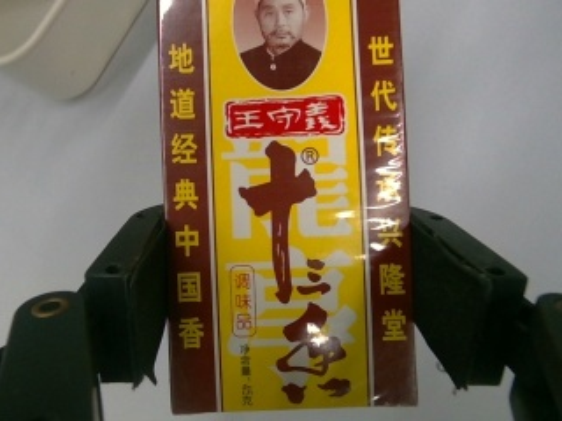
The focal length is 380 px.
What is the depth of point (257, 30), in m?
0.08
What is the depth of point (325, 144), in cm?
8.1
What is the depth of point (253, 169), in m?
0.08
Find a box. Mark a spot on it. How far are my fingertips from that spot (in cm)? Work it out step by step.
Where the fingertips would meet: at (277, 235), depth ≈ 11.4 cm
Box: at (292, 337), depth ≈ 8.1 cm
Forward = object depth - fingertip depth = 8.1 - 11.4 = -3.3 cm
Right of the fingertips ≈ 0.1 cm
Down from the fingertips ≈ 2.0 cm
Distance = sqrt(forward^2 + right^2 + down^2) = sqrt((-3.3)^2 + 0.1^2 + 2.0^2) = 3.9 cm
